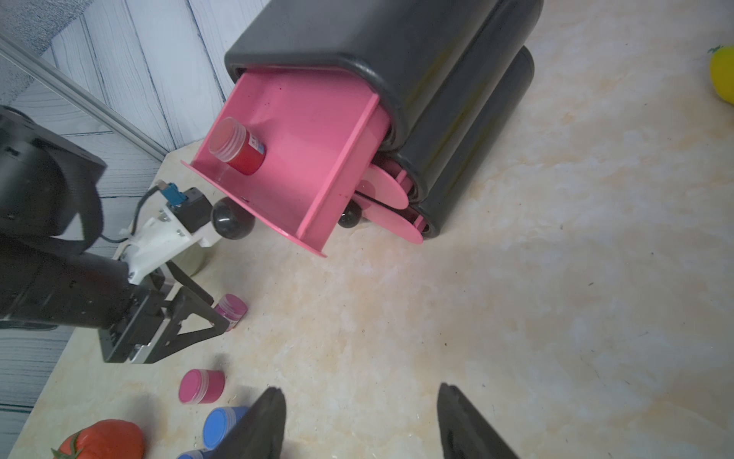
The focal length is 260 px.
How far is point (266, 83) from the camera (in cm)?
23.7
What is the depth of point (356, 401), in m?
0.234
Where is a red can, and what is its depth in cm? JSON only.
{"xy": [235, 147], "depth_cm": 20.7}
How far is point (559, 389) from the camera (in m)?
0.183
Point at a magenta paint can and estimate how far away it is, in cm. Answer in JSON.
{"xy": [202, 383], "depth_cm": 27.8}
